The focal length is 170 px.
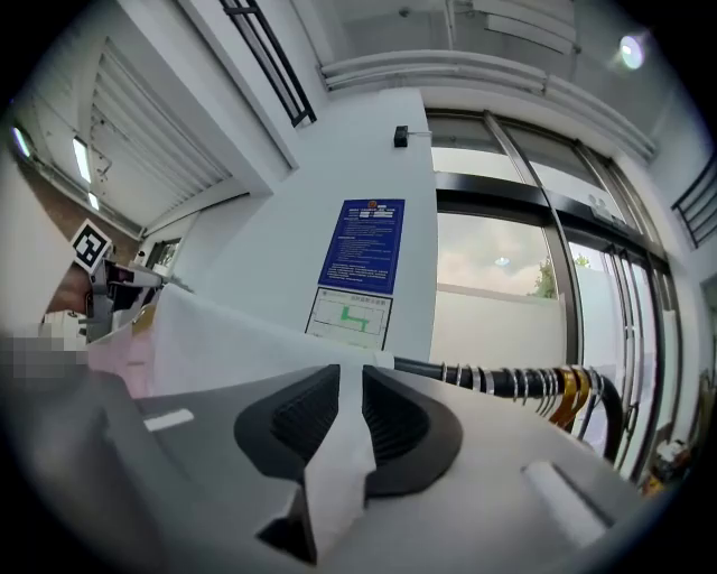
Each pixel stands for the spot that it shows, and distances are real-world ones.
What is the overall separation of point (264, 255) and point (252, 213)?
0.465 m

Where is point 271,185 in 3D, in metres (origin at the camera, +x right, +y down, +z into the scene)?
(-0.589, -0.689, 1.016)

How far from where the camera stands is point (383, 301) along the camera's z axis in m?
0.577

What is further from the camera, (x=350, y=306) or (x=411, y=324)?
(x=350, y=306)

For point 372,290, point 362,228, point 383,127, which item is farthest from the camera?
point 383,127

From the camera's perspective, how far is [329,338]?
577 millimetres

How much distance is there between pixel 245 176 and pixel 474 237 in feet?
5.141

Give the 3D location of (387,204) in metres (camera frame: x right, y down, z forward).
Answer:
(0.140, -0.361, 0.721)

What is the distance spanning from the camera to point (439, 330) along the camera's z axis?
80.0 centimetres

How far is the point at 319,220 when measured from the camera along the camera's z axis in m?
0.798

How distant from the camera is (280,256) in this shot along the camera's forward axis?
791 millimetres

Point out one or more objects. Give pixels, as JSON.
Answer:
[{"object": "hangers", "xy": [569, 389]}, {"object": "rail", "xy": [503, 381]}]

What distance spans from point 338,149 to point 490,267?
50.48 inches

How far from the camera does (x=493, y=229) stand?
921mm

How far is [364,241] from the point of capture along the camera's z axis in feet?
2.229

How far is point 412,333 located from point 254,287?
74.2 centimetres

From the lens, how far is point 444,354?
74.9 cm

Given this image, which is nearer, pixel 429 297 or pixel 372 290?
pixel 429 297
